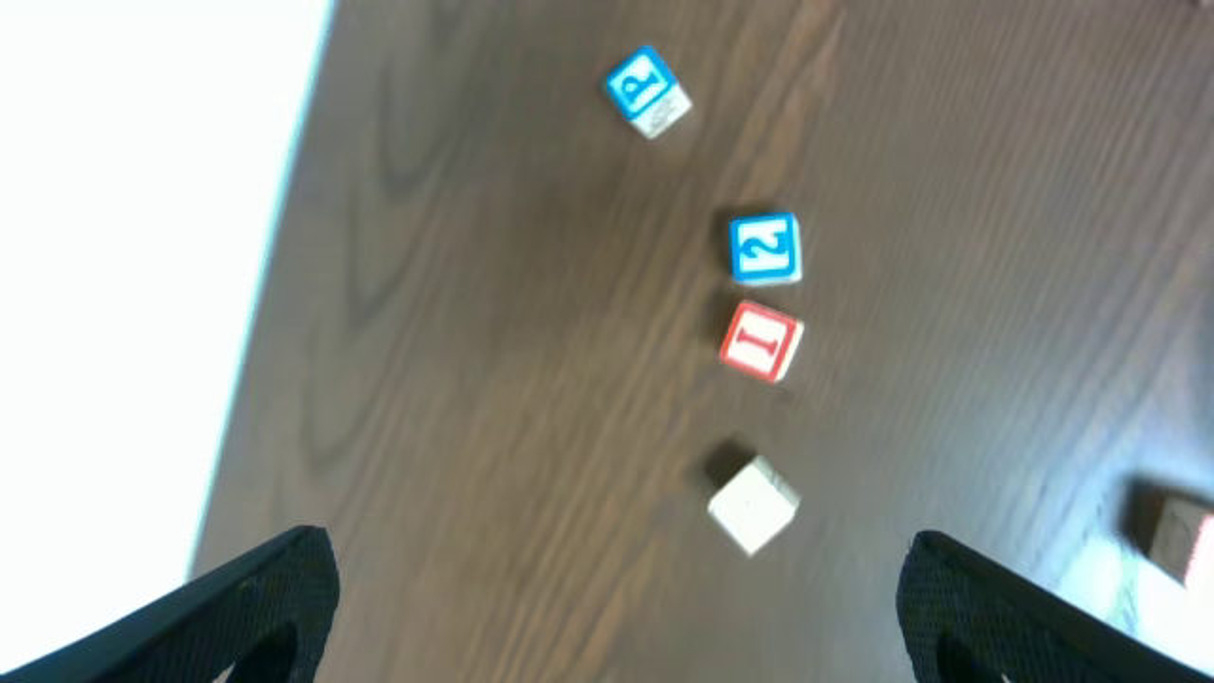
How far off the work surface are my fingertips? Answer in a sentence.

The drop is 0.239 m.

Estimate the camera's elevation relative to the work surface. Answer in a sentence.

It's 0.327 m up.

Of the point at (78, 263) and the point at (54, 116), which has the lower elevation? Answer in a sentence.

The point at (78, 263) is lower.

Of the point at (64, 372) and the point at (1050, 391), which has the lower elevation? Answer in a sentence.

The point at (1050, 391) is lower.

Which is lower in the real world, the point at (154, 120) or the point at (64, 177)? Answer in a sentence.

The point at (154, 120) is lower.

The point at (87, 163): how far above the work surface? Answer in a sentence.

It's 0.112 m up.

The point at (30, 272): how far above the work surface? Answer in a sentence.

It's 0.126 m up.

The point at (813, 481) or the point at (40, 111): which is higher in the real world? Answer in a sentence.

The point at (40, 111) is higher.

